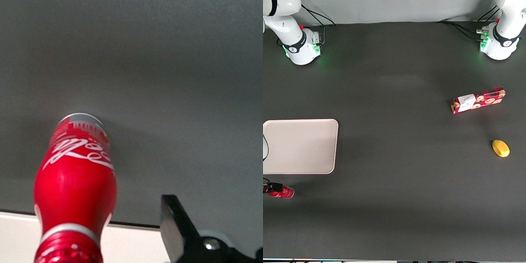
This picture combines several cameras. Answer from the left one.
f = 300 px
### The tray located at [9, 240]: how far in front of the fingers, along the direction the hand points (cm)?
12.9 centimetres

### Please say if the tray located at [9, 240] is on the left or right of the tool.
left

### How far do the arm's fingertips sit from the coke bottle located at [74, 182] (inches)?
0.5 inches

